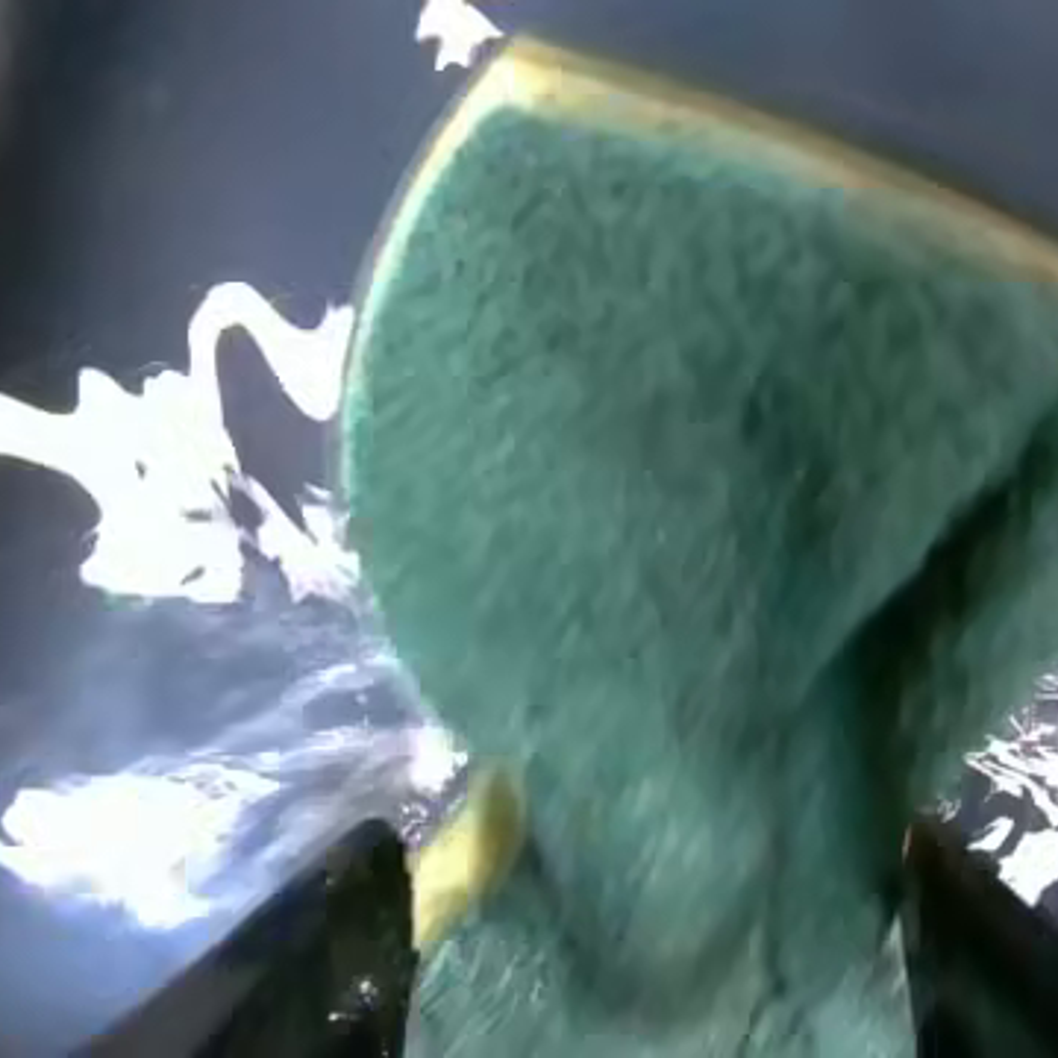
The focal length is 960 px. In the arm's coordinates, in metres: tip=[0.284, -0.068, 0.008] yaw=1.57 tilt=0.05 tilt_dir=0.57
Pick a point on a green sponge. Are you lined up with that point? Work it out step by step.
Green sponge: pixel (742, 530)
Going straight down, the gripper lands at: (649, 868)
Gap right in the picture ≈ 0.008 m
Gap up in the picture ≈ 0.033 m
Picture right, in the arm's axes = (cos(yaw), sin(yaw)) = (cos(1.57), sin(1.57)) = (0.001, 1.000)
Picture up, in the arm's axes = (-sin(yaw), cos(yaw)) = (-1.000, 0.001)
Move = gap right * picture right + gap up * picture up = 0.008 * (0.001, 1.000) + 0.033 * (-1.000, 0.001) = (-0.033, 0.008) m
Target = tip + move = (0.284, -0.068) + (-0.033, 0.008) = (0.251, -0.060) m
Length of the move = sqrt((-0.033)^2 + 0.008^2) = 0.034 m
Lined up (within 0.02 m)? 0.034 >= 0.02, so no
